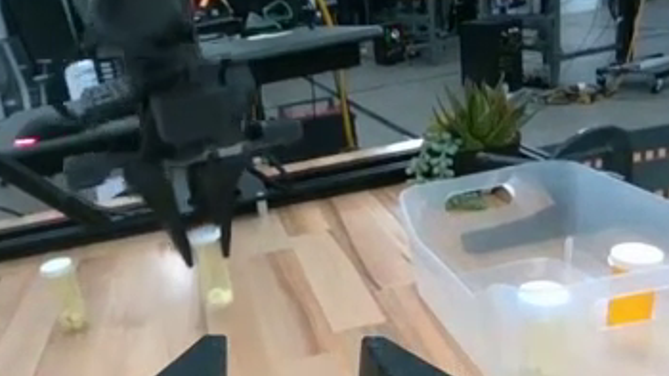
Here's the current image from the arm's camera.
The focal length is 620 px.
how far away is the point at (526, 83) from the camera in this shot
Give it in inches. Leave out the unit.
202.1

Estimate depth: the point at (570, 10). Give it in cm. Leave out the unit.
495.5

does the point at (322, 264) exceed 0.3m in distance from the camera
yes

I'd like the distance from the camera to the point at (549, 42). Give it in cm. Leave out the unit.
501.5

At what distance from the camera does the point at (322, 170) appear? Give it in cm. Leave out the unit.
81.2

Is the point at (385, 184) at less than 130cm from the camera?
yes

